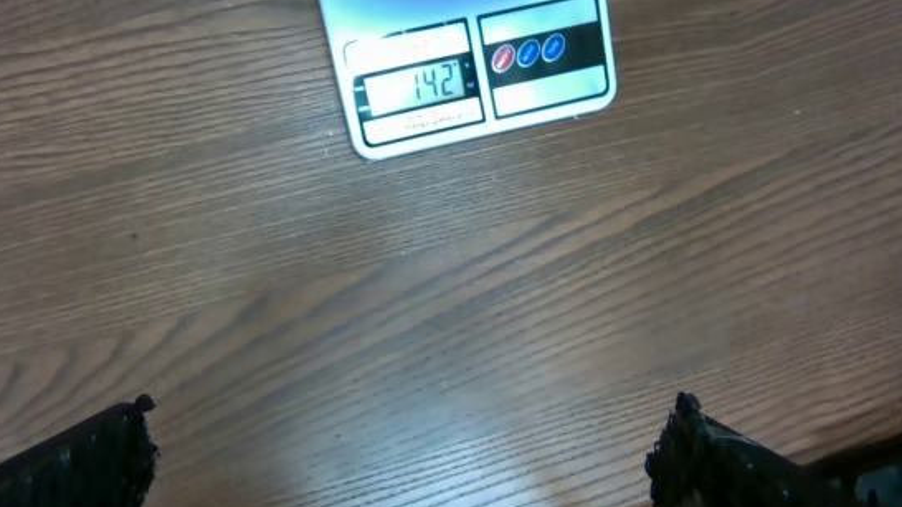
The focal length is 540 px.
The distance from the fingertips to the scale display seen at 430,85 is 23.2 cm.
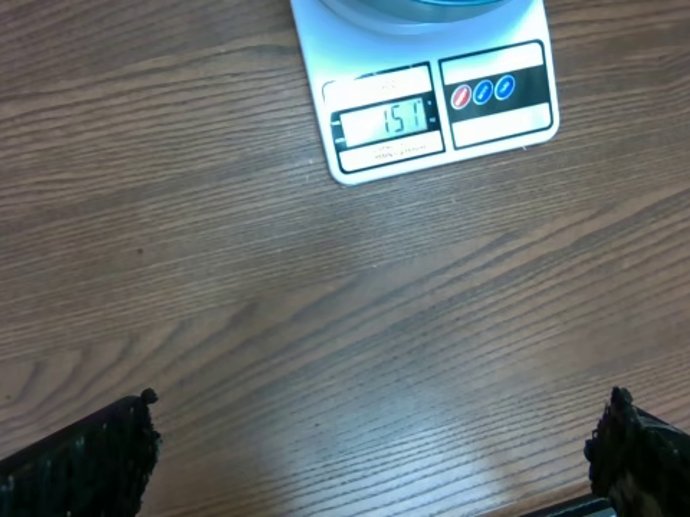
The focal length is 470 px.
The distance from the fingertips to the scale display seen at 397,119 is 23.1 cm.
